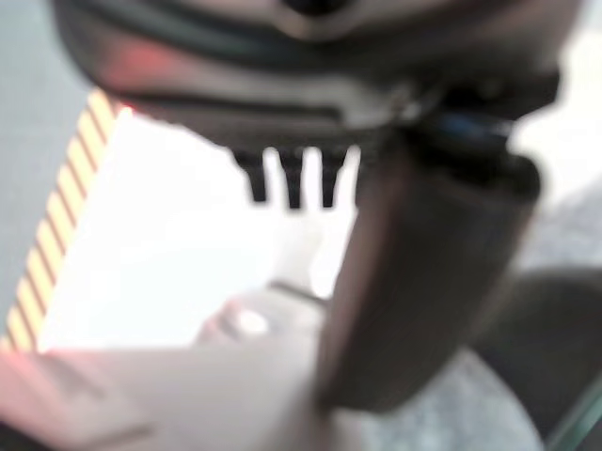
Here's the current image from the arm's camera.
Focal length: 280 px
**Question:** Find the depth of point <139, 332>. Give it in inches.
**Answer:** 19.7

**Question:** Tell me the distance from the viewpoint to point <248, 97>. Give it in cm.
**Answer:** 4.7

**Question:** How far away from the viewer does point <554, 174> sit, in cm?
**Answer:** 46.6

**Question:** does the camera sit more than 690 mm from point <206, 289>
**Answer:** Nope.

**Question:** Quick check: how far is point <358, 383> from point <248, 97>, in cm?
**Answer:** 7.8

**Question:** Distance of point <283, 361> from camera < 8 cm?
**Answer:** Nope.

